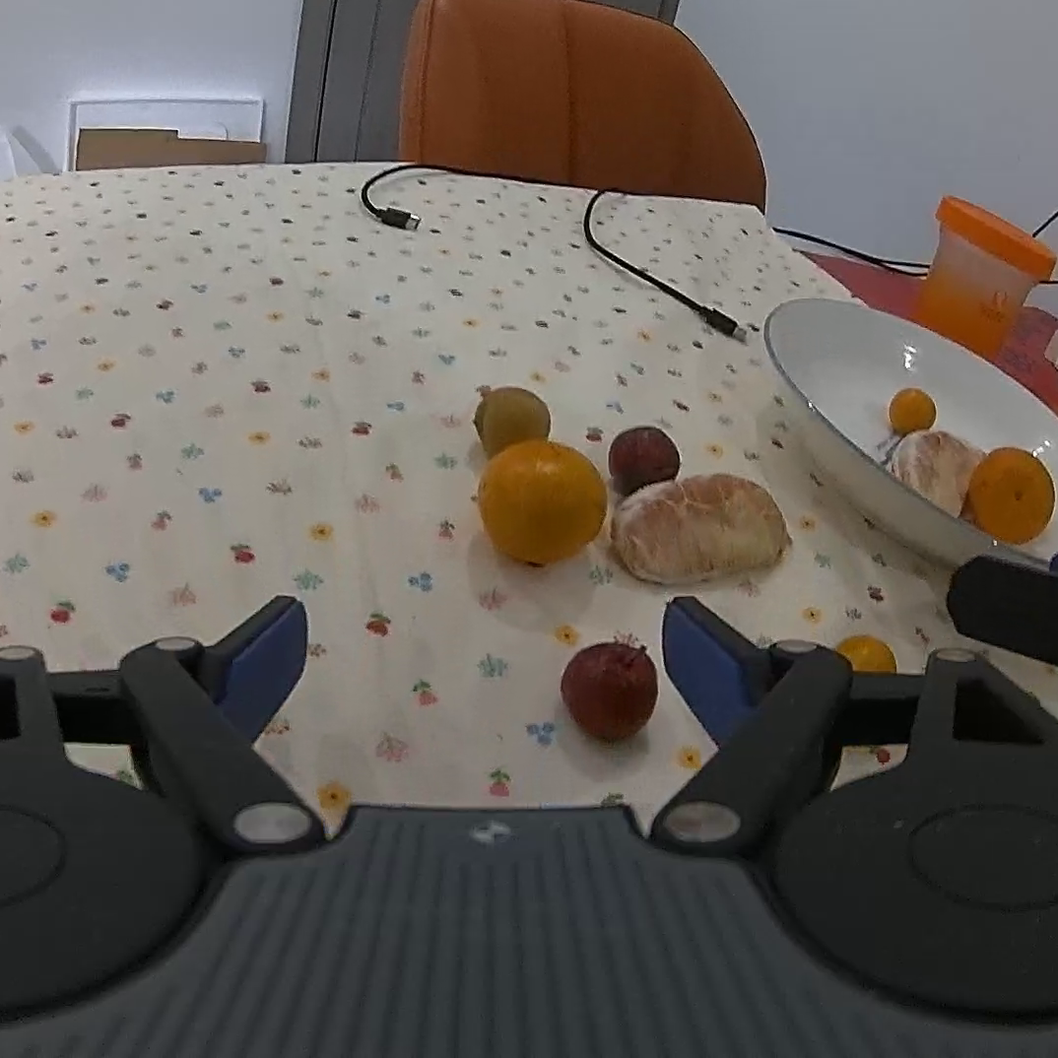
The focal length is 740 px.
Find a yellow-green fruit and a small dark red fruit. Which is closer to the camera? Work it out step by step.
Yellow-green fruit: pixel (509, 415), depth ≈ 24.8 cm
Small dark red fruit: pixel (608, 682), depth ≈ 16.5 cm
Compare the depths: 16.5 < 24.8
Closer to the camera: small dark red fruit
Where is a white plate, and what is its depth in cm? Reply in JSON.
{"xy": [843, 358], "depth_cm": 34.7}
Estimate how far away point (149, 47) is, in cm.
131.5
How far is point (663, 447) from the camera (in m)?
0.247
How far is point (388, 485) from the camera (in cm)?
23.5
